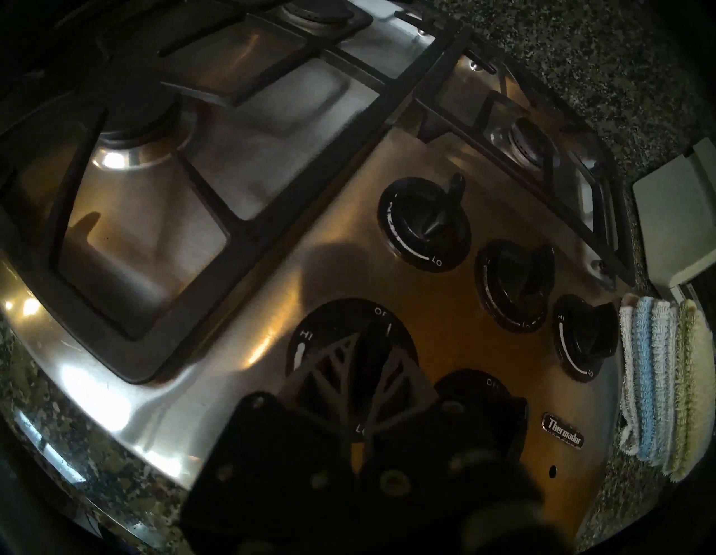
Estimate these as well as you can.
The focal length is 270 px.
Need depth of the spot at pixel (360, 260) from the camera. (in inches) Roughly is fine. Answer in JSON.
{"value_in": 6}

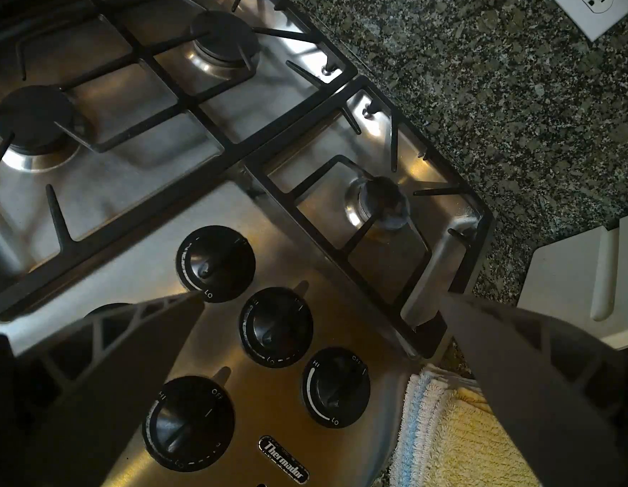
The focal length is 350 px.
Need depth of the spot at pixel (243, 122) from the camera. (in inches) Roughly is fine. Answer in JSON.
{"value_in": 14}

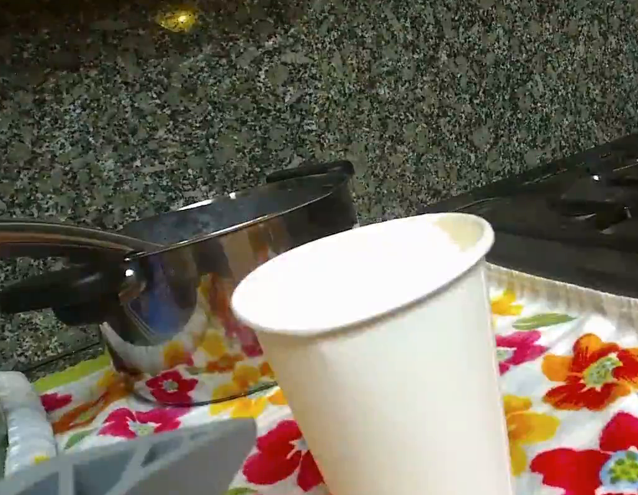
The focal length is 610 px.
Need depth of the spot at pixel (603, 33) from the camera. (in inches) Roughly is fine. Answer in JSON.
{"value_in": 31}

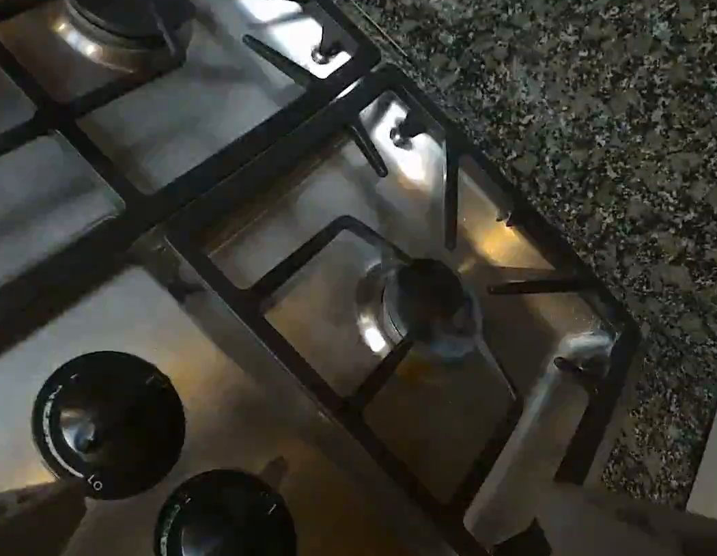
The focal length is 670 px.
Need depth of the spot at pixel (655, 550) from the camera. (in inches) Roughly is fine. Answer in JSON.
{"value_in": 3}

